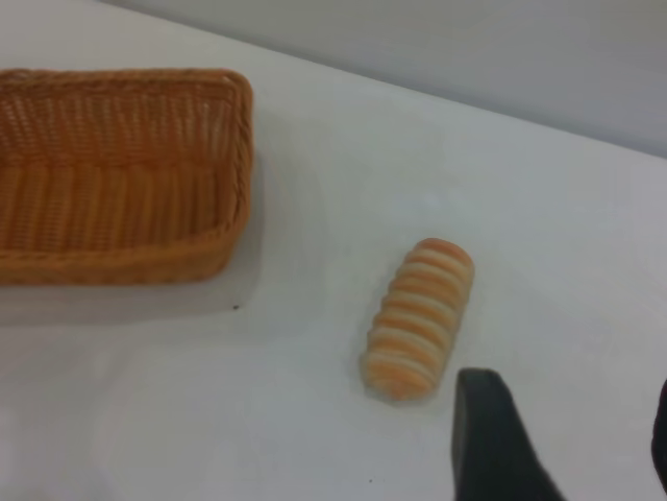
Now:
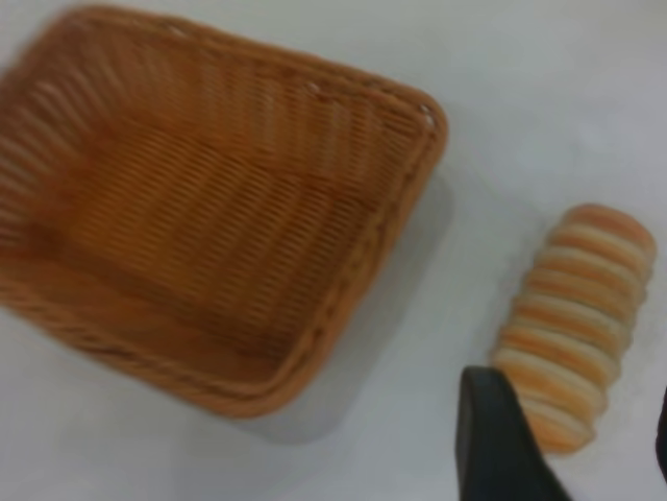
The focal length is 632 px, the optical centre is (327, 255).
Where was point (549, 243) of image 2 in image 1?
[406, 262]
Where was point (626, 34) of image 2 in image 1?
[453, 136]
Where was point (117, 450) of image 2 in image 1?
[68, 420]
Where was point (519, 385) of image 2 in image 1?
[388, 348]
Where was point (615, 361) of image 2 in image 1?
[451, 335]
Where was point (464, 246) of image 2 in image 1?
[347, 269]
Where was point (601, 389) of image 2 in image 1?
[443, 352]
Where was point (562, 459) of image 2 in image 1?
[418, 407]
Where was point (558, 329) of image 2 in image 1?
[413, 312]
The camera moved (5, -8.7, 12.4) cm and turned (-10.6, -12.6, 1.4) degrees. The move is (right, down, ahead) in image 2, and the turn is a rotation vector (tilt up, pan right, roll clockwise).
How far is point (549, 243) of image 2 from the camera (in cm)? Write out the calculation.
Same point in image 1: (406, 262)
Lens distortion: small
Corrected for the turn = (406, 262) rotated by (10.6, 12.6, -1.4) degrees = (555, 137)
Shift in y = 137 − 243 = -106 px
Pixels from centre = 137 − 255 = -118 px
Depth = (focal length × move down − pixels from centre × move ahead) / shift = (632 × (-8.7) − (-118) × 12.4) / (-106) = (-5498.4 − (-1463.2)) / (-106) = -4035.2 / (-106) = 38.1 cm
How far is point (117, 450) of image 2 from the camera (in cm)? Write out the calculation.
Same point in image 1: (68, 420)
Lens distortion: small
Corrected for the turn = (68, 420) rotated by (10.6, 12.6, -1.4) degrees = (227, 297)
Shift in y = 297 − 450 = -153 px
Pixels from centre = 297 − 255 = 42 px
Depth = (focal length × move down − pixels from centre × move ahead) / shift = (632 × (-8.7) − 42 × 12.4) / (-153) = (-5498.4 − 520.8) / (-153) = -6019.2 / (-153) = 39.3 cm
